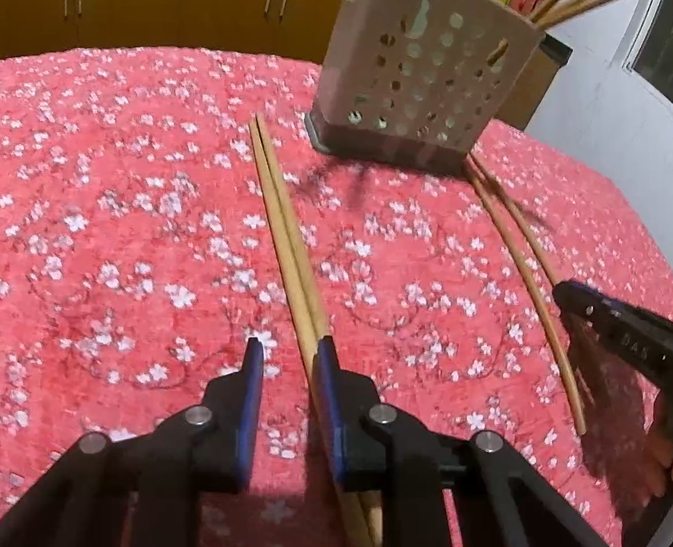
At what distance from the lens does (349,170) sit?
0.228 metres

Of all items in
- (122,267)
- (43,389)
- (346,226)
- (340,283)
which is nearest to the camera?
(43,389)

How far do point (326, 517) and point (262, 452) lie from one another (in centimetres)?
3.4

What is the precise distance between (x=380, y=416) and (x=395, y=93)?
19.7cm

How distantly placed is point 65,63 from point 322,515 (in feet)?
1.347

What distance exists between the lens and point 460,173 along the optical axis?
281 millimetres

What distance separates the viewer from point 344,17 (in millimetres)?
176

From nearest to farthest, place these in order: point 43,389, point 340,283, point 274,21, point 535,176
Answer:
point 43,389 → point 340,283 → point 535,176 → point 274,21

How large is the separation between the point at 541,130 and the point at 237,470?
2.194 meters

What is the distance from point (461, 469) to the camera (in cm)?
6.8

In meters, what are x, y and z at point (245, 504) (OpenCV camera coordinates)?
(-0.028, 0.079, 0.097)

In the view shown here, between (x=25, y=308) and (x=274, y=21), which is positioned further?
(x=274, y=21)

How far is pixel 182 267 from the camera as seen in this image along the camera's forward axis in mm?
144

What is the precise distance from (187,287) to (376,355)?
0.087 meters

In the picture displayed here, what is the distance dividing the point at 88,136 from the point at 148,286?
5.19 inches

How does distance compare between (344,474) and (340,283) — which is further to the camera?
(340,283)

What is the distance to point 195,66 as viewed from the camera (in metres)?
0.265

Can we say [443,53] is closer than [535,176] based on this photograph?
Yes

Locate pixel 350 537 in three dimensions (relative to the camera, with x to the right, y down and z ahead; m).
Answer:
(0.008, 0.094, 0.099)

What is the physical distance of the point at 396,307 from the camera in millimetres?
170

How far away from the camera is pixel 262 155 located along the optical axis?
0.207 m

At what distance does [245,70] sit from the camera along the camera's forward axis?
28.4 cm

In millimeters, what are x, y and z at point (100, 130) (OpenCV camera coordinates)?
(-154, -95, 180)
